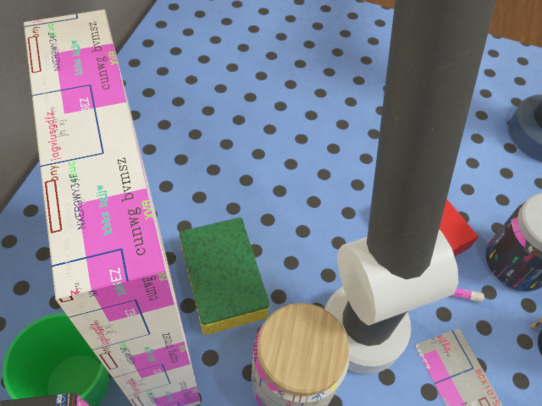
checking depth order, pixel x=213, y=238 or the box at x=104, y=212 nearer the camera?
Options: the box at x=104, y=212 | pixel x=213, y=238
the box at x=104, y=212
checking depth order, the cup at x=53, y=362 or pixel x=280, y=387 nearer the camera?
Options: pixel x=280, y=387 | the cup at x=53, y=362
pixel x=280, y=387
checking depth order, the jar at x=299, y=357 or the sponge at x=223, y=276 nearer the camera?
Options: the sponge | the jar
the jar
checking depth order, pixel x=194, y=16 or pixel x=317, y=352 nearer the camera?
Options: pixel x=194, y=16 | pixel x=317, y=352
pixel x=317, y=352
